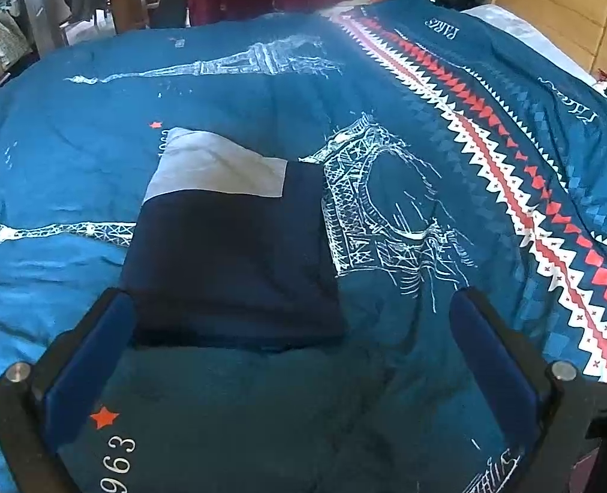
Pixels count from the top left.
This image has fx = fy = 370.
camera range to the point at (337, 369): 36 cm.
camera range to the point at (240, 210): 47 cm.
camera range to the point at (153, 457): 29 cm.
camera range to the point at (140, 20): 170 cm.
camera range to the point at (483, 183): 53 cm.
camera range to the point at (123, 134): 65 cm.
